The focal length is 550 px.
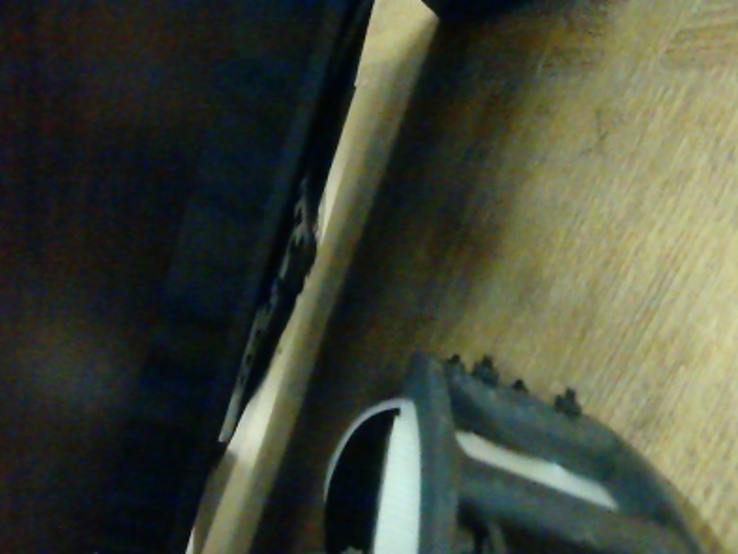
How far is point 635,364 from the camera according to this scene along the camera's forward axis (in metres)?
0.095

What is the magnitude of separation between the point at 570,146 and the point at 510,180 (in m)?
0.024

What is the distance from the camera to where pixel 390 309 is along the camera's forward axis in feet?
0.697

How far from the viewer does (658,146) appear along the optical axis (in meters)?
0.105

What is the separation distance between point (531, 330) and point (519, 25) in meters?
0.113

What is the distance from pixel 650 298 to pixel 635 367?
0.013 m

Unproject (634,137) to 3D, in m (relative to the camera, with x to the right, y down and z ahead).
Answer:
(0.056, -0.030, 0.113)

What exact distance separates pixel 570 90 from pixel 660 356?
3.16 inches

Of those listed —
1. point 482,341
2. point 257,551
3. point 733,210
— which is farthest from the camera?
point 257,551

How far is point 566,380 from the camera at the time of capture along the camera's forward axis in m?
0.109

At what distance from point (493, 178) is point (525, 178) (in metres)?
0.018

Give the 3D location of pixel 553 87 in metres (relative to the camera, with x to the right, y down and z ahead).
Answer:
(0.051, -0.053, 0.148)

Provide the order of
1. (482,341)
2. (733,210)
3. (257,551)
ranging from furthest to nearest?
(257,551), (482,341), (733,210)

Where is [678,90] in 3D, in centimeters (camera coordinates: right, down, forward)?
(6.1, -3.7, 10.5)

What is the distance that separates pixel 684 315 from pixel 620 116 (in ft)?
0.170

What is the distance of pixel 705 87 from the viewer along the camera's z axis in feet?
0.325

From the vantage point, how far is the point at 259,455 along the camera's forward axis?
1.121 feet

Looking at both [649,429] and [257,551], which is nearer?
[649,429]

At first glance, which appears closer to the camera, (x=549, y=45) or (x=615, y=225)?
(x=615, y=225)

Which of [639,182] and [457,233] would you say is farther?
[457,233]

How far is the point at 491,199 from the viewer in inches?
6.35

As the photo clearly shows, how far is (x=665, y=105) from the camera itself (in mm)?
107

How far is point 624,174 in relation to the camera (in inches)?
4.40
